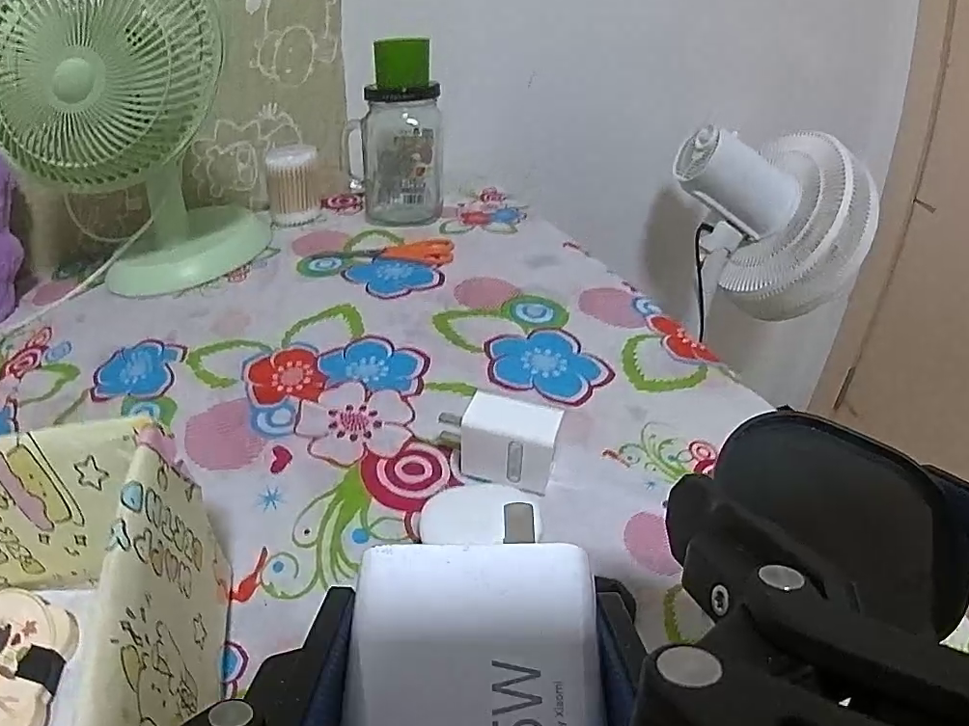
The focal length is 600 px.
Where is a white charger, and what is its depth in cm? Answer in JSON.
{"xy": [508, 440], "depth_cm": 27.9}
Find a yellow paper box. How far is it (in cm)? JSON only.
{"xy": [73, 505], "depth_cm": 19.7}
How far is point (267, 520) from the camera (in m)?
0.28
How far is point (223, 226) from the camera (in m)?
0.52
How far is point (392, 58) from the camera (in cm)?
44.7
